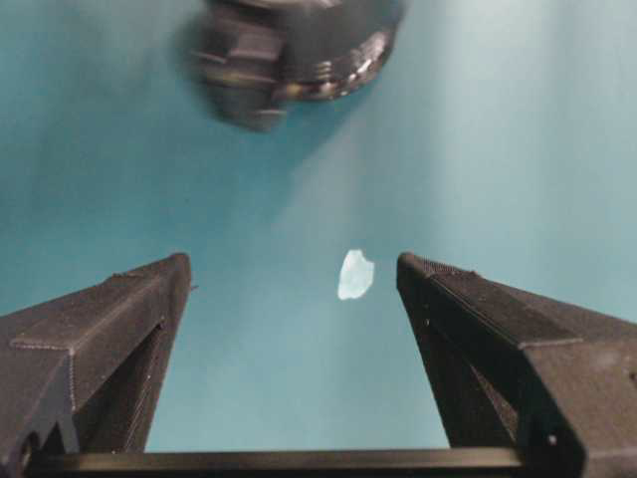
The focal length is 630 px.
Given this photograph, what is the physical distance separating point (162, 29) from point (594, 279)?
0.185 metres

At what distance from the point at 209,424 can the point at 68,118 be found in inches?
4.79

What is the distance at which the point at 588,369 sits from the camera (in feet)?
0.300

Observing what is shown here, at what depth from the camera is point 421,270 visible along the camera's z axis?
0.146 meters

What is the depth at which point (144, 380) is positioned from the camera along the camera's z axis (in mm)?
133

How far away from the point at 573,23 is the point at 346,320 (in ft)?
0.486

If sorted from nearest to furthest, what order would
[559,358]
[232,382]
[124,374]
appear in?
[559,358] → [124,374] → [232,382]

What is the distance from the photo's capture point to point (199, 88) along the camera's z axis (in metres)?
0.237

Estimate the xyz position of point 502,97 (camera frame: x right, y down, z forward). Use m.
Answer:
(0.074, -0.053, 0.241)

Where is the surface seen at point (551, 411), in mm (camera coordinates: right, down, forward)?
(35, 25, 90)

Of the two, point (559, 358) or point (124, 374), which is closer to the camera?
point (559, 358)

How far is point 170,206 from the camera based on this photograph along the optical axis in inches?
8.95

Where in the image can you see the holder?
(300,45)

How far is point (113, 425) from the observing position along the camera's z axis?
0.125 m

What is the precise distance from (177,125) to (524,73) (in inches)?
5.26

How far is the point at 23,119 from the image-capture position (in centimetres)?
23.1

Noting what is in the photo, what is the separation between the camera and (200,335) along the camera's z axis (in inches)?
8.62

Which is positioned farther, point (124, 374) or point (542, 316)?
point (124, 374)
